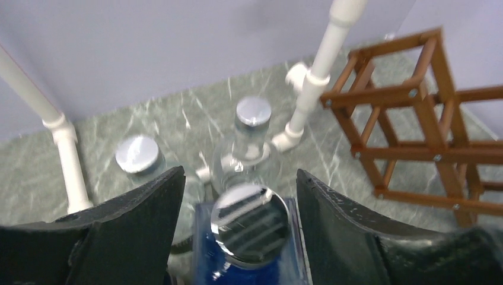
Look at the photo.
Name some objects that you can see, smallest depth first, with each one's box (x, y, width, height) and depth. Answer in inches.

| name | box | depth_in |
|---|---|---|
| clear glass bottle | [115, 135, 91, 144] | 7.7 |
| clear glass bottle | [210, 96, 71, 101] | 11.3 |
| white plastic pipe | [272, 0, 95, 152] | 13.9 |
| brown wooden rack | [320, 28, 183, 199] | 14.5 |
| white plastic pipe | [285, 62, 23, 33] | 14.8 |
| white plastic pipe | [0, 45, 93, 169] | 17.2 |
| white plastic pipe | [196, 167, 15, 16] | 17.2 |

